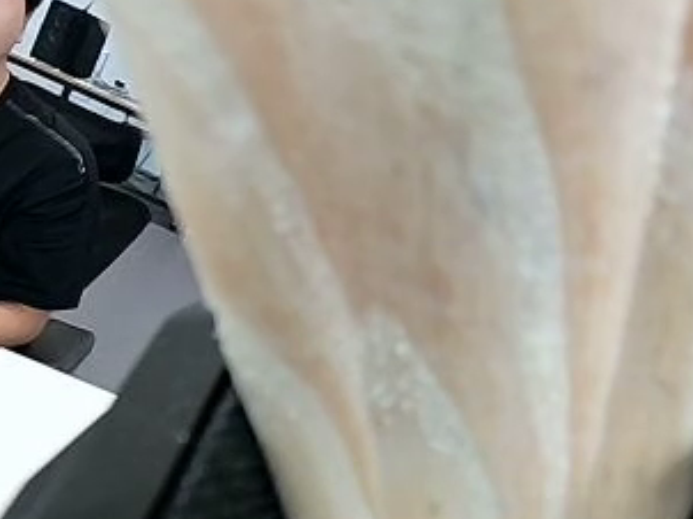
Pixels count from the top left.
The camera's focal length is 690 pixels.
> is the point at (297, 253) nearer to camera compared to the point at (60, 389)
(A) No (B) Yes
(B)
> Camera distance of the point at (196, 31)?
(A) 49 millimetres (B) 22 millimetres
(A)
> Looking at this photo, what's the depth of the point at (414, 403)?
(A) 164 millimetres (B) 98 millimetres (C) 59 millimetres (D) 35 millimetres
(C)
> is the camera less than 100 millimetres away from the point at (402, 451)
(A) No (B) Yes
(B)
> From the camera, how far is the point at (432, 366)?
(A) 213 millimetres (B) 57 millimetres (C) 29 millimetres (D) 110 millimetres
(B)
> How far apart are the point at (414, 403) and the point at (432, 366) in real space, point to point?
4 millimetres
> Find the distance between the point at (262, 416) and the camera.
(A) 115 millimetres (B) 201 millimetres (C) 66 millimetres (D) 349 millimetres
(C)
